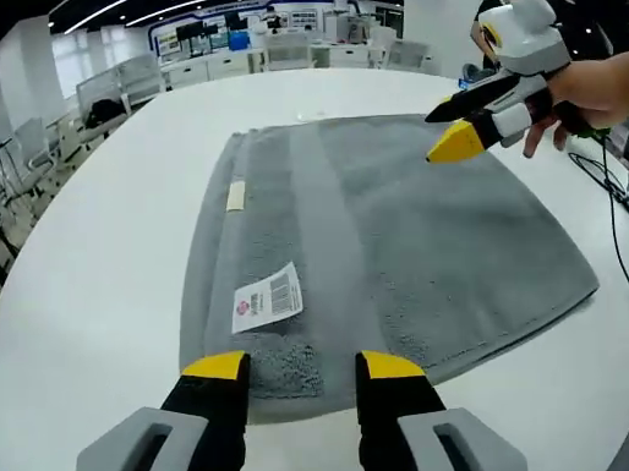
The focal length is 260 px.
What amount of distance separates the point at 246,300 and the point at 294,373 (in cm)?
5.6

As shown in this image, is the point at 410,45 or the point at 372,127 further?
the point at 410,45

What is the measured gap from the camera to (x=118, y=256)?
0.606 ft

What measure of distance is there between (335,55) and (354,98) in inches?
87.92

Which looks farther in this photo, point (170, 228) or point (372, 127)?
point (372, 127)

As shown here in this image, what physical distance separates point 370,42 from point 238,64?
5.159 feet

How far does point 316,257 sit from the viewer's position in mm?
185

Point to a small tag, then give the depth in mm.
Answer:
[235, 195], 240 mm

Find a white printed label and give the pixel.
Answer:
[267, 299]

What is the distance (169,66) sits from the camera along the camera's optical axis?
6.206 ft

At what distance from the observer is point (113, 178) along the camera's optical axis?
0.950 feet

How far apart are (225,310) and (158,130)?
44.3 centimetres

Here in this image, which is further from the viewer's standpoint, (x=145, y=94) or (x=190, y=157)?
(x=145, y=94)

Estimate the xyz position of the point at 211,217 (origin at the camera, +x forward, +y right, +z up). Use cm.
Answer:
(21.8, -9.2, 1.6)

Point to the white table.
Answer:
(91, 306)

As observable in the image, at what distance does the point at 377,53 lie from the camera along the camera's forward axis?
2175mm

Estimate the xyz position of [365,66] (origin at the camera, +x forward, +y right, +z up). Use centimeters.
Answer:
(224.4, 52.3, 174.7)

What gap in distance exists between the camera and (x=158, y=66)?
1735mm

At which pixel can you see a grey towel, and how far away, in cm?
(420, 233), 20.2 cm

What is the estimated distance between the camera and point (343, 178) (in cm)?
25.9

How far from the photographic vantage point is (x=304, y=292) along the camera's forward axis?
163 mm
